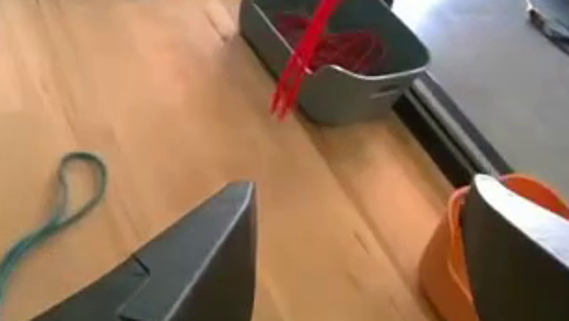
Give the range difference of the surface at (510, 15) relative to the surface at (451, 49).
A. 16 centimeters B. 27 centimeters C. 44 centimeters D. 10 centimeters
C

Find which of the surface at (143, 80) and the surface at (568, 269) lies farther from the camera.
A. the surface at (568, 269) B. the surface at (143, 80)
B

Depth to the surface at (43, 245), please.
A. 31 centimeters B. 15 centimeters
A

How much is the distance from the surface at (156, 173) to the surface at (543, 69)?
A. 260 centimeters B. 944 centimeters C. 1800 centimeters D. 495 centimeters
A

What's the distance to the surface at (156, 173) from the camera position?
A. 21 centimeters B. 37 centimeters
B

